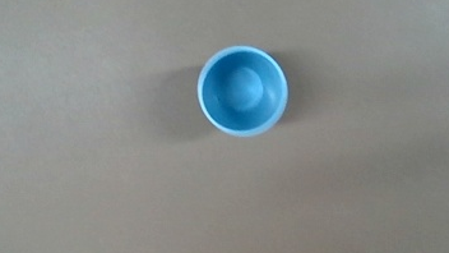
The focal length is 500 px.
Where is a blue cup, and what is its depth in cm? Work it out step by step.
Pixel: (242, 84)
Endpoints: (198, 91), (287, 91)
Size in the image = 287 - 198 = 89 px
Real size ~ 8.8 cm
Depth = focal length * real size / size in the image = 500 * 8.8 / 89 = 49.4 cm
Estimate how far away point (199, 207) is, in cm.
56.7
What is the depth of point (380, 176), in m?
0.564
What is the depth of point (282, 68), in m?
0.540
